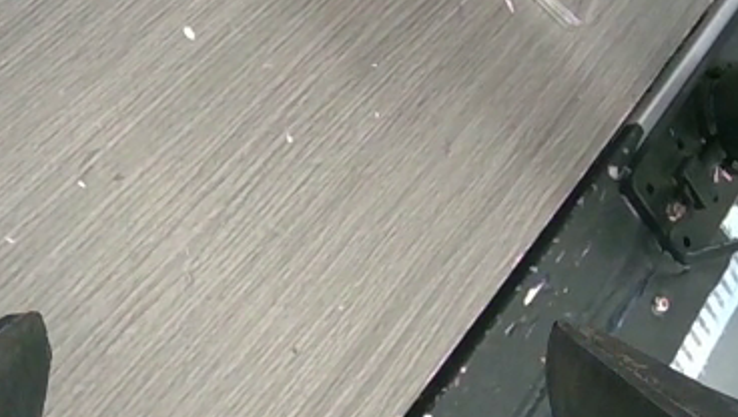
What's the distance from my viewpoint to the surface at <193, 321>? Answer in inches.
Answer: The distance from the camera to the surface at <193, 321> is 13.6 inches.
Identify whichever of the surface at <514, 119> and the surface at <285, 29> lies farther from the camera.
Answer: Of the surface at <514, 119> and the surface at <285, 29>, the more remote from the camera is the surface at <514, 119>.
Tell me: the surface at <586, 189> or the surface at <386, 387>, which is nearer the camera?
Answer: From the camera's viewpoint, the closer of the surface at <586, 189> and the surface at <386, 387> is the surface at <386, 387>.
